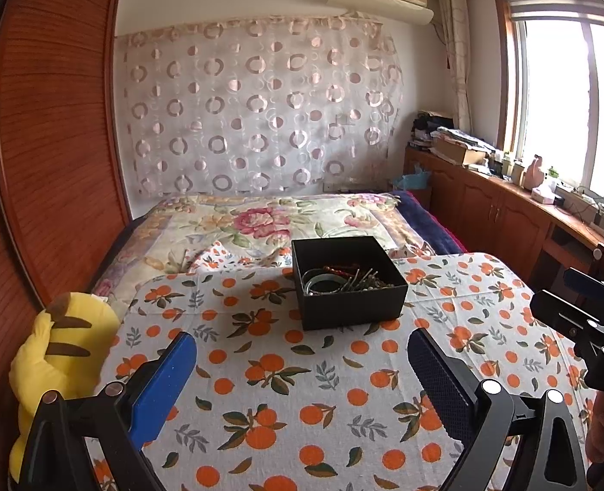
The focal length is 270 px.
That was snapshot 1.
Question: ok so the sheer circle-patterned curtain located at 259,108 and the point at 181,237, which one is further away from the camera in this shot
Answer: The sheer circle-patterned curtain located at 259,108

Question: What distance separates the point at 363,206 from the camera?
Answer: 1.37 meters

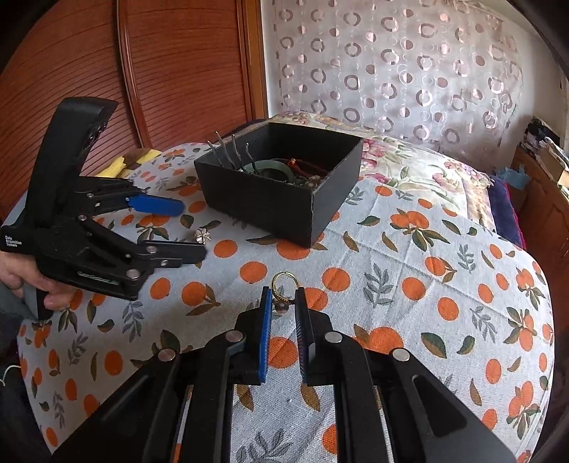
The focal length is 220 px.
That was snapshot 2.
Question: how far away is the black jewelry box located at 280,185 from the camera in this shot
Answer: 0.15 meters

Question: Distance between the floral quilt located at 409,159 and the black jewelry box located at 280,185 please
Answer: 1.00 meters

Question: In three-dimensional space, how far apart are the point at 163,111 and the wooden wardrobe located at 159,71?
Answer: 0.20 meters

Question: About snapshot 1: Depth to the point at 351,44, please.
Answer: 1.65 meters

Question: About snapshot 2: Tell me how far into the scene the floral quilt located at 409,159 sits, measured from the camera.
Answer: 0.87 meters

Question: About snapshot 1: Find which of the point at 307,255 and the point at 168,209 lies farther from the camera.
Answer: The point at 168,209

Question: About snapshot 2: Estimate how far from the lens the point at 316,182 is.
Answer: 0.19 meters

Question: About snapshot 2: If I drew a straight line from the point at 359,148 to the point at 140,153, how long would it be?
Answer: 0.60 meters

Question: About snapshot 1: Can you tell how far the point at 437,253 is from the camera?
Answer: 0.99 meters

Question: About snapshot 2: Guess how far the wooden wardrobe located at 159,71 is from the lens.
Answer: 0.60 meters

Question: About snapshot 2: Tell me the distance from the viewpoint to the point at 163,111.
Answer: 0.72 meters

